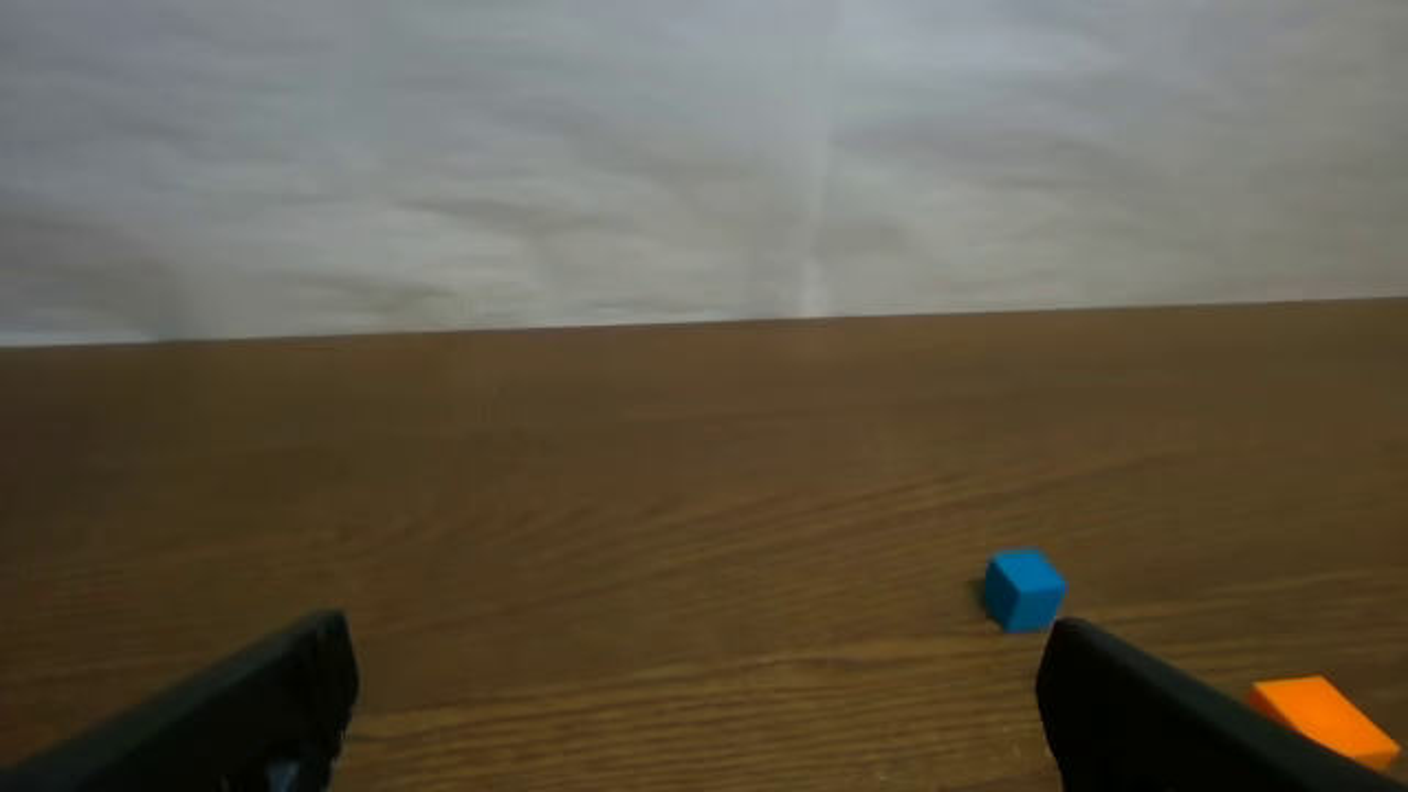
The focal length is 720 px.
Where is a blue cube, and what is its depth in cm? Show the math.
Location: (1024, 592)
Edges: (1025, 551), (1025, 632)
Size in pixels = 632 - 551 = 81 px
Actual size ~ 3.9 cm
Distance from the camera = focal length * actual size / size in pixels = 720 * 3.9 / 81 = 34.7 cm
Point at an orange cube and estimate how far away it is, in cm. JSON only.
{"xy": [1327, 716], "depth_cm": 22.7}
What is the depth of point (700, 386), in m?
0.557
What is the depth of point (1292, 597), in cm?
37.7
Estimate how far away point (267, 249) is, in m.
0.562
